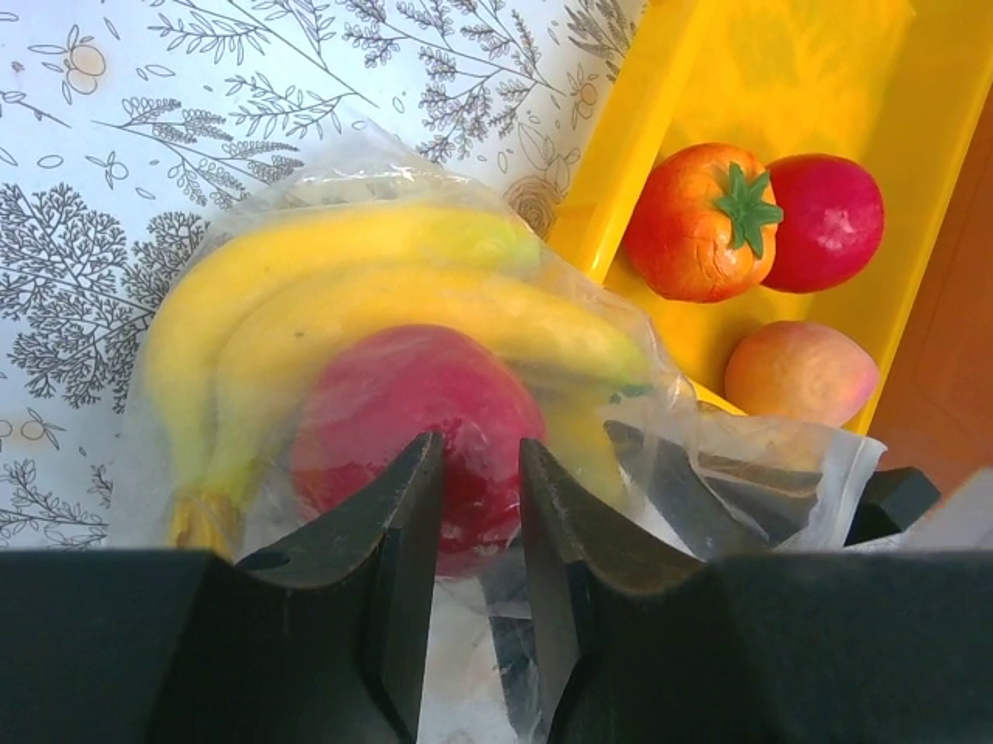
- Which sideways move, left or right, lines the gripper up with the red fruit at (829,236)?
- right
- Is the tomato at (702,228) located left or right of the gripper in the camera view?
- right
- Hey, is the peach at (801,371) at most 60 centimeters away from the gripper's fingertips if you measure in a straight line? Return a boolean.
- true
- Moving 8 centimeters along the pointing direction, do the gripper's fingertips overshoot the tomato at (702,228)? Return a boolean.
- false
